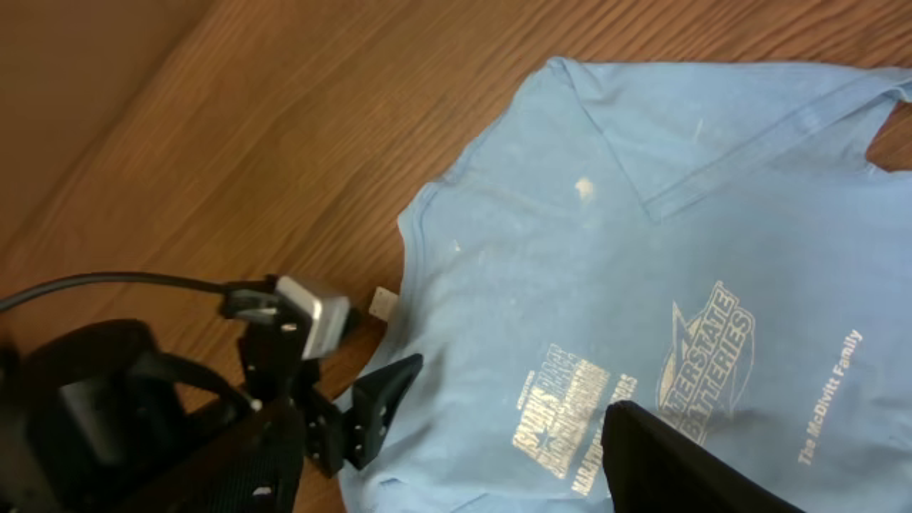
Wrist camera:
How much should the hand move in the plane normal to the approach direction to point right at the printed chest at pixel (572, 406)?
Right 4 inches, down 8 inches.
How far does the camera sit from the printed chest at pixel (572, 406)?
Roughly 14 inches.
